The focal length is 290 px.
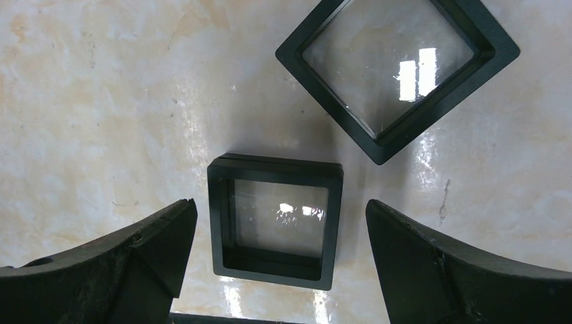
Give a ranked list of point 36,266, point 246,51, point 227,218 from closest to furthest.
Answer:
point 36,266
point 246,51
point 227,218

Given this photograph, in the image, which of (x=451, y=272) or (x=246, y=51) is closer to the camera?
(x=451, y=272)

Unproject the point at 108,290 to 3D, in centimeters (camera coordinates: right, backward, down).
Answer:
(-4.6, -7.5, 3.3)

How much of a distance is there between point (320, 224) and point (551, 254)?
4.75 inches

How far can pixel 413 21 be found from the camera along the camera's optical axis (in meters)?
0.13

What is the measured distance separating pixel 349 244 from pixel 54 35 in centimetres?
21.1

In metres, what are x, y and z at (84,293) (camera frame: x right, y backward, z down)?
(-0.046, -0.066, 0.030)

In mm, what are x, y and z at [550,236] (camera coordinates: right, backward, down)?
(135, -148, 37)

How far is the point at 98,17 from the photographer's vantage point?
159 mm

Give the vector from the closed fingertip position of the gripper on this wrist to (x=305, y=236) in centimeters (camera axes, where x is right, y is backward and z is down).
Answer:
(1.5, -2.7, 2.3)

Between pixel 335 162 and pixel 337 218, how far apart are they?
1.18 inches

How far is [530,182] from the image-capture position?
0.14m

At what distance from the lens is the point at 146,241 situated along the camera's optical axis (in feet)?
0.31

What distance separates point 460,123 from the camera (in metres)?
0.14

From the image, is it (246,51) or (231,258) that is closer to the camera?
(246,51)

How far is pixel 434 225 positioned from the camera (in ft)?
0.52

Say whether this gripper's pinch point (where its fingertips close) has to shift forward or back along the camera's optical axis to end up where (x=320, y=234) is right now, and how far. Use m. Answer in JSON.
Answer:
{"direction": "forward", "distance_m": 0.024}

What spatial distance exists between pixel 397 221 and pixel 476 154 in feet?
0.22

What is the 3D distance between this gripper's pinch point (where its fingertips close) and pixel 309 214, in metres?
0.03

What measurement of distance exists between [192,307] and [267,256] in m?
0.09

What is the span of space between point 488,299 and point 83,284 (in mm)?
88

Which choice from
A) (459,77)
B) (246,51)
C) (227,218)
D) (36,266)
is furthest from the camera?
(227,218)

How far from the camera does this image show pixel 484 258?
0.08 metres

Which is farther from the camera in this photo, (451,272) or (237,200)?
(237,200)

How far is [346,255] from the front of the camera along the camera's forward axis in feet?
0.58

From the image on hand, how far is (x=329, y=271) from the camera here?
0.16 metres

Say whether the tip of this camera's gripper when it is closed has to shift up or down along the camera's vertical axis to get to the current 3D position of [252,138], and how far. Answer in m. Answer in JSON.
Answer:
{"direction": "up", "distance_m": 0.035}
